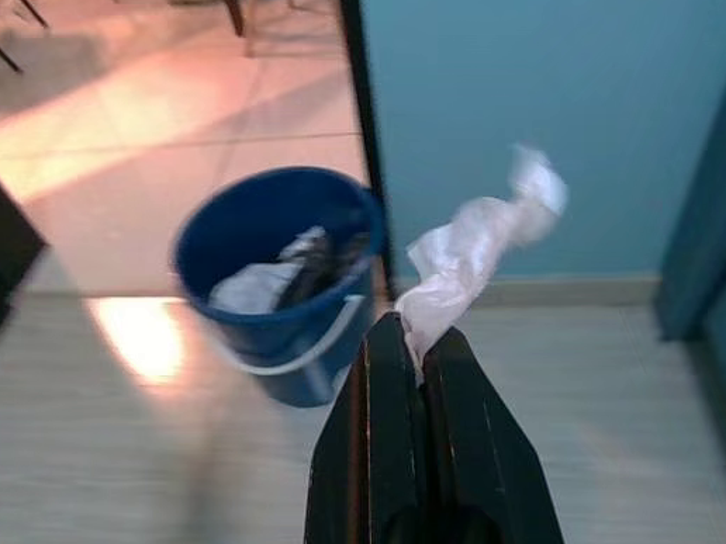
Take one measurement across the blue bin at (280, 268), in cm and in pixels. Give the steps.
Actual size ≈ 30.0 cm
Edge pixels: (233, 360), (331, 172)
Apparent size = √((331 - 233)² + (360 - 172)²) = 212 px
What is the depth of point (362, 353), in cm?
8.5
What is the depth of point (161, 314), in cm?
106.0
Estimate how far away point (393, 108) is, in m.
0.714
